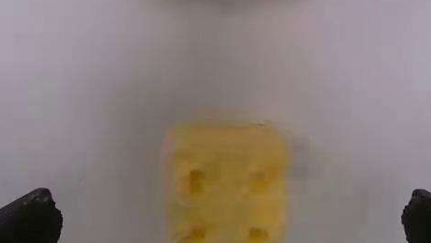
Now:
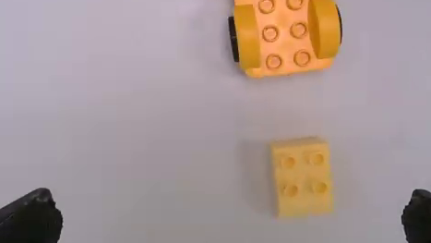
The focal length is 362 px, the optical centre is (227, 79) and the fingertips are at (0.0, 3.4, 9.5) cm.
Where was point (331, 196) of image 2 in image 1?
out of view
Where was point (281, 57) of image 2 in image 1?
out of view
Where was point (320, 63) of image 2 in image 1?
out of view
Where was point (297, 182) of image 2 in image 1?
[213, 217]
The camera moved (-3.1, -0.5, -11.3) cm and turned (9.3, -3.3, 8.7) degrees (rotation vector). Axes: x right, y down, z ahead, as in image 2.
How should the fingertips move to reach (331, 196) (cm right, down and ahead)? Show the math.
Match in image 1: out of view, so can't triangulate
Estimated depth ≈ 20.4 cm
Right of the camera = (x - centre x) · depth / focal length = (331 - 227) · 20.4 / 362 = 5.9 cm
Down from the camera = (y - centre y) · depth / focal length = (196 - 79) · 20.4 / 362 = 6.6 cm
From the fingertips = (right, down, depth) - fingertips = (5.9, 6.6, 20.4) - (0.0, 3.4, 9.5) = (5.9, 3.2, 10.9) cm
Between the fingers? no
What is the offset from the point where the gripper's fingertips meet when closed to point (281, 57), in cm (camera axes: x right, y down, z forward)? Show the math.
Match in image 1: out of view, so can't triangulate
Estimated depth ≈ 19.8 cm
Right of the camera = (x - centre x) · depth / focal length = (281 - 227) · 19.8 / 362 = 3.0 cm
Down from the camera = (y - centre y) · depth / focal length = (57 - 79) · 19.8 / 362 = -1.2 cm
From the fingertips = (right, down, depth) - fingertips = (3.0, -1.2, 19.8) - (0.0, 3.4, 9.5) = (3.0, -4.6, 10.3) cm
Between the fingers? no
